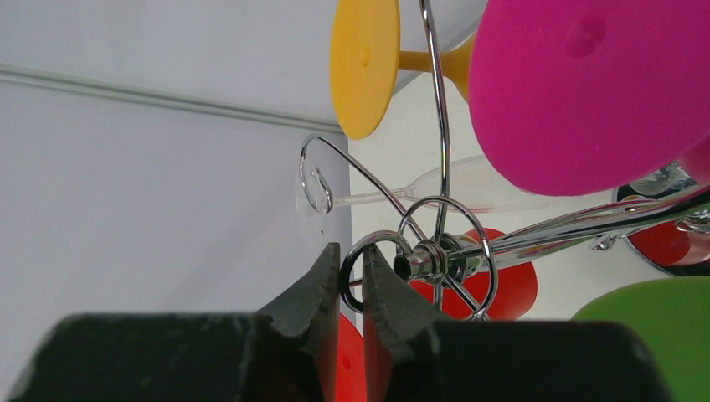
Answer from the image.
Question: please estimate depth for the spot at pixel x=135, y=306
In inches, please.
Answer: 29.6 inches

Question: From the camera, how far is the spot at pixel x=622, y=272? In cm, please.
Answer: 40.7 centimeters

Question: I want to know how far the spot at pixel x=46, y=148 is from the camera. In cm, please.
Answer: 73.2 centimeters

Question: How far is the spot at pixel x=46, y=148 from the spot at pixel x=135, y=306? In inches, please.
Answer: 14.6 inches

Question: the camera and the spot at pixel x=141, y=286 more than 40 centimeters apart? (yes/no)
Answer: yes

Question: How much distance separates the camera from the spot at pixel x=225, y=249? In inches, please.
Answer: 33.8 inches

